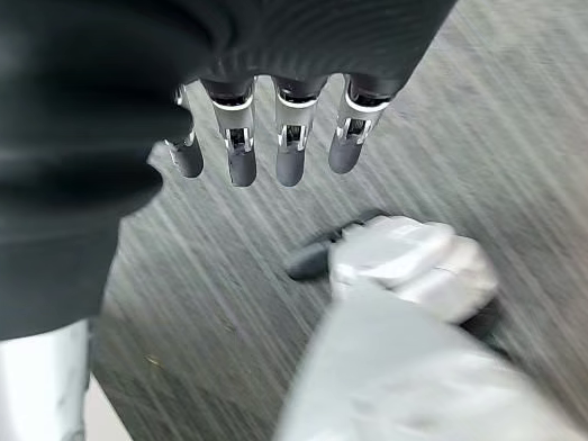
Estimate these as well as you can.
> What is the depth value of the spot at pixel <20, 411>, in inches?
2.3 in.
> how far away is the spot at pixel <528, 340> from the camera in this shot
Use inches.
23.2 in.
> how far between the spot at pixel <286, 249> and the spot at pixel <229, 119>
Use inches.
19.5 in.
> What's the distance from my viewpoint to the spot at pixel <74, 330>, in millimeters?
64 mm.
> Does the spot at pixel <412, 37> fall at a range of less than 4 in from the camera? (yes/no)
Yes.
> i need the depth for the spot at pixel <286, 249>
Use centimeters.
63.5 cm.
